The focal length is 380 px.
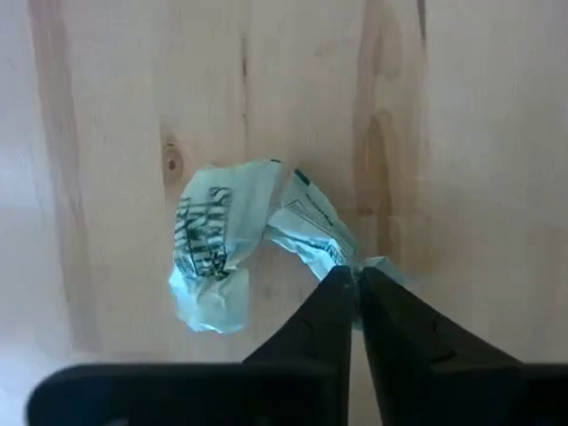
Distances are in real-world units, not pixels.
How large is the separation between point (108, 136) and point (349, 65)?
8.5cm

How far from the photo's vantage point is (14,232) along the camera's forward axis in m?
0.151

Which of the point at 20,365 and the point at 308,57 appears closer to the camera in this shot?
the point at 308,57

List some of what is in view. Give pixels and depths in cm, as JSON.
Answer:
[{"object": "desk", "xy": [531, 142], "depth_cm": 10.5}, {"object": "crumpled Stevia sachet", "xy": [241, 243], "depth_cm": 11.6}]

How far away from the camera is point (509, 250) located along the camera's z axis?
109 millimetres

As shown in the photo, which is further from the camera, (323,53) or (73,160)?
(73,160)

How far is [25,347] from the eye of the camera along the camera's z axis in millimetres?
155

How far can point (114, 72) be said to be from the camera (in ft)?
0.442

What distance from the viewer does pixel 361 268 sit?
0.351ft

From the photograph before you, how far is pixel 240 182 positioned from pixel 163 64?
50 mm

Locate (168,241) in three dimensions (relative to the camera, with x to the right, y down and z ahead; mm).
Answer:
(-39, 10, 136)

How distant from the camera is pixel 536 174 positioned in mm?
105

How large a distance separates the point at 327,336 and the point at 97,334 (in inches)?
4.47

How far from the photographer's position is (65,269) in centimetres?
14.7

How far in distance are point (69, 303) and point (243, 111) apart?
9.6cm

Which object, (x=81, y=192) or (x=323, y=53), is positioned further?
(x=81, y=192)

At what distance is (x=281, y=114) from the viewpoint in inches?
4.81

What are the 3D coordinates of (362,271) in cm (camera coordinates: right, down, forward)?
(2.1, 1.6, 10.1)
